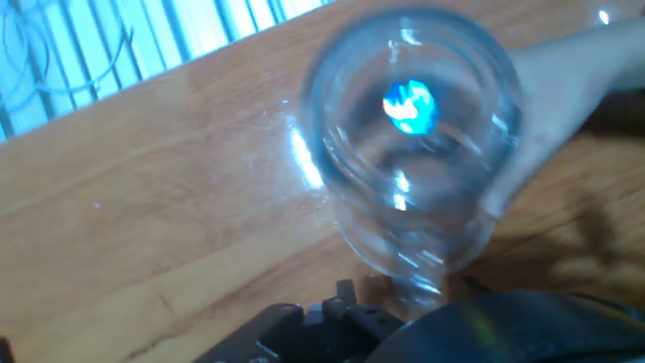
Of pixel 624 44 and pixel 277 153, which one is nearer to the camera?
pixel 624 44

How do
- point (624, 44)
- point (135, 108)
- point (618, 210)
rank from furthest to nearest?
point (135, 108) > point (618, 210) > point (624, 44)

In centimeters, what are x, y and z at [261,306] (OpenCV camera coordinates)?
(-5.9, 10.8, 40.1)

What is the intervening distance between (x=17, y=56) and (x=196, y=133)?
188 millimetres

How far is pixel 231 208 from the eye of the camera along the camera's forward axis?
40.5cm

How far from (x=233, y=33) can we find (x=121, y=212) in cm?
19.0

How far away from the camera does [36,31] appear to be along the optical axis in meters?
0.425

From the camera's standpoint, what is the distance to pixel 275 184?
0.402 meters

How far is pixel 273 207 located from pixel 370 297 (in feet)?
0.379

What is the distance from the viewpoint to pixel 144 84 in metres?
0.414

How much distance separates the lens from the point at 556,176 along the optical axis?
15.12 inches

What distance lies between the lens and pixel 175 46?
415 millimetres

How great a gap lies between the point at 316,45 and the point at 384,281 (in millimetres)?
214

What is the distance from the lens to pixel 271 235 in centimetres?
40.2

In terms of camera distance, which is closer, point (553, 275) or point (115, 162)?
point (553, 275)

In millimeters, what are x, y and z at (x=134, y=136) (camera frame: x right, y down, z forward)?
(-176, -42, 413)

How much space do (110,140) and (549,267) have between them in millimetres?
400

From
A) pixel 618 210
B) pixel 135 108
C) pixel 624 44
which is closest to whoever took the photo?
pixel 624 44

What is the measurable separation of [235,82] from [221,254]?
0.154 meters

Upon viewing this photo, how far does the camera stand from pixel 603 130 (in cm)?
38.2

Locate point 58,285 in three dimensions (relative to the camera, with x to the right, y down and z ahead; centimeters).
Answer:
(-24.5, 9.3, 41.6)

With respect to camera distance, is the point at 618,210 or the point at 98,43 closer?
the point at 618,210

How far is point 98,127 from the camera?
1.365 ft
